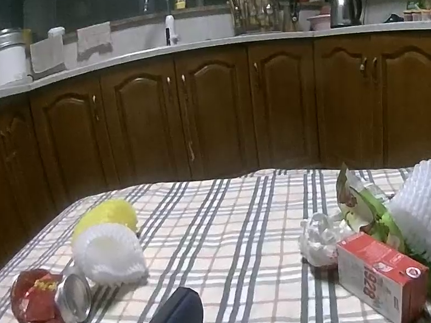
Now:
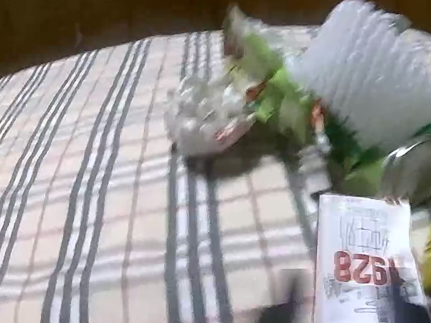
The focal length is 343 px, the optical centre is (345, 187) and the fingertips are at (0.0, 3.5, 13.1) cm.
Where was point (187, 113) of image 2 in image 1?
[314, 238]
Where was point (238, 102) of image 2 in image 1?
[350, 231]
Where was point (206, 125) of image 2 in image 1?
[327, 246]
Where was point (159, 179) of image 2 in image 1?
[295, 280]
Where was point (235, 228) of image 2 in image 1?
[348, 313]
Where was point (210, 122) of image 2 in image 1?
[330, 244]
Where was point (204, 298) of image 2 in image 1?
out of view
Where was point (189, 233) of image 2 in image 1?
[316, 314]
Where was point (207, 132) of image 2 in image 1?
[328, 251]
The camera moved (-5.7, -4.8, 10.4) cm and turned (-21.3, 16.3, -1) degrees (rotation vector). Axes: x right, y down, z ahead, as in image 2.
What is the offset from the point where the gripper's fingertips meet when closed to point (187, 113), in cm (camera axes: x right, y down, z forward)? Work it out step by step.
Match in image 1: (314, 238)
Lens distortion: too large to triangulate
Estimated depth ≈ 20.9 cm
Right of the camera ≈ -10.6 cm
Down from the camera ≈ -5.0 cm
Offset = (right, down, depth) − fingertips = (-10.6, -5.0, 20.9) − (0.0, 3.5, 13.1) = (-10.6, -8.5, 7.8) cm
Between the fingers? no
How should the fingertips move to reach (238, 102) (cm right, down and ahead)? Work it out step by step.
Match in image 1: (350, 231)
Lens distortion: too large to triangulate
Estimated depth ≈ 22.0 cm
Right of the camera ≈ -7.3 cm
Down from the camera ≈ -5.8 cm
Offset = (right, down, depth) − fingertips = (-7.3, -5.8, 22.0) − (0.0, 3.5, 13.1) = (-7.3, -9.3, 8.9) cm
Between the fingers? no
